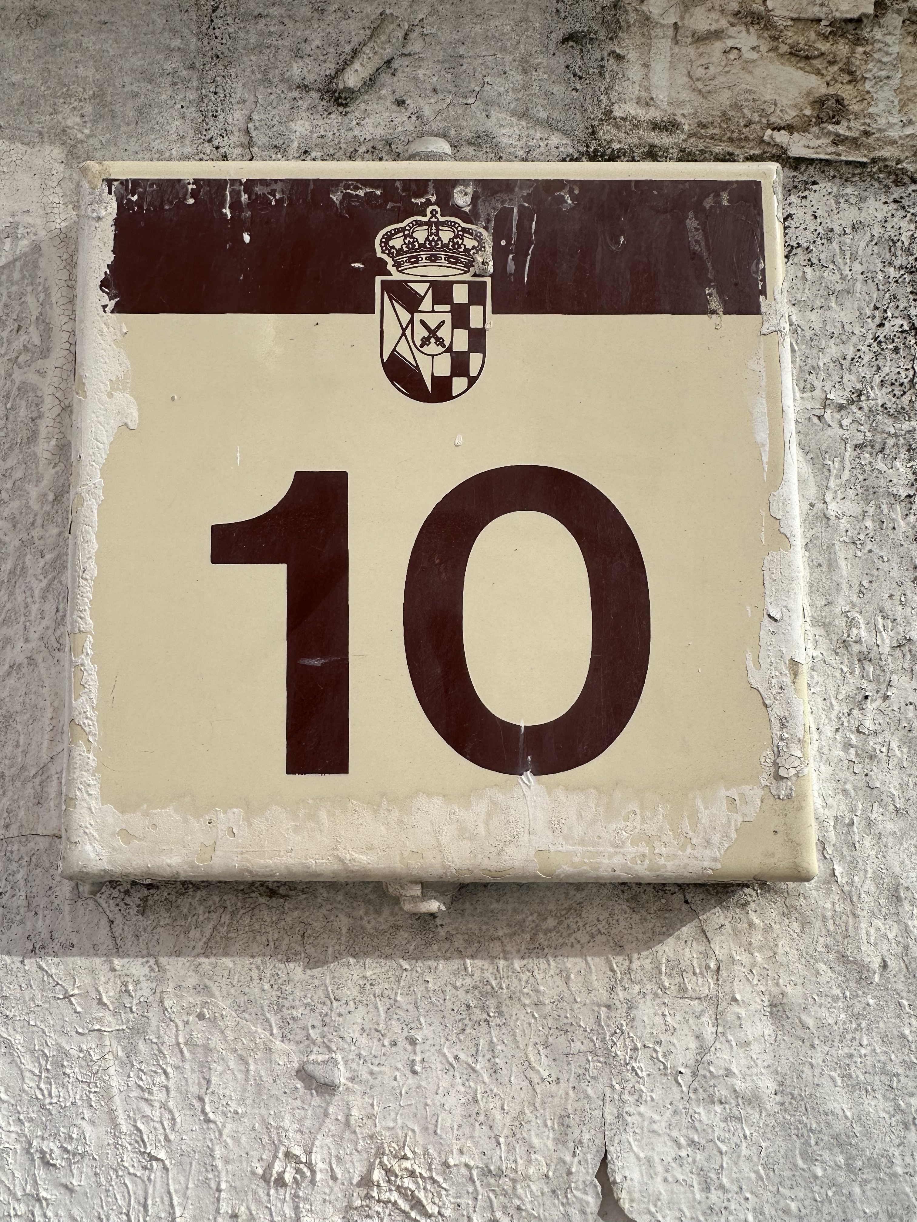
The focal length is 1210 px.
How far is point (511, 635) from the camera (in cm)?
26.0
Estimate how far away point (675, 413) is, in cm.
26.5
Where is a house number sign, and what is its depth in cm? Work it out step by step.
Location: (437, 529)
Endpoints: (82, 370), (804, 694)
Apparent size = √((804 − 82)² + (694 − 370)²) = 791 px
Real size ≈ 17.2 cm
Distance from the camera = focal length × real size ÷ apparent size = 1210 × 17.2 ÷ 791 = 26.3 cm
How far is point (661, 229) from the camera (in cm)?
26.8
